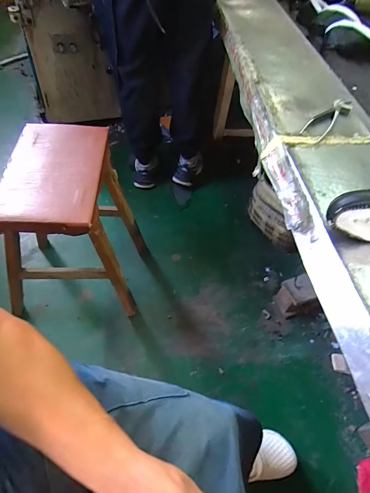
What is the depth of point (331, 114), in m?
0.66
